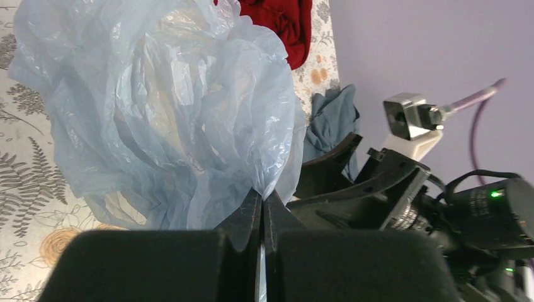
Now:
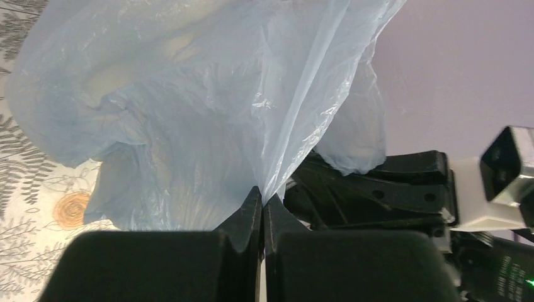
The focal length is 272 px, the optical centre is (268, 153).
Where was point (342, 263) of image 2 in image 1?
on the gripper
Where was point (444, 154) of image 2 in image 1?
moved
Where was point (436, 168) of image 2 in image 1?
moved
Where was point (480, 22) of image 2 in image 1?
[469, 53]
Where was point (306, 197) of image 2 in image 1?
hidden
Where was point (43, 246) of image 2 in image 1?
[25, 284]
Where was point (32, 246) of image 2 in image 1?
[14, 283]
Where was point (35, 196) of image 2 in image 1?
[25, 229]
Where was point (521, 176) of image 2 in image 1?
moved
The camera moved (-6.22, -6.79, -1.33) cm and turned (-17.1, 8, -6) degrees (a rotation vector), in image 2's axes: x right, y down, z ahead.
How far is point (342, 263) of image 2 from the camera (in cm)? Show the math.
Match in image 1: it moves with the camera, so can't triangulate
Depth by eye ~ 3.2 cm
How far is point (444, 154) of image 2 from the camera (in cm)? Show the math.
Match in image 1: it moved, so can't triangulate
Depth by eye ~ 20.2 cm
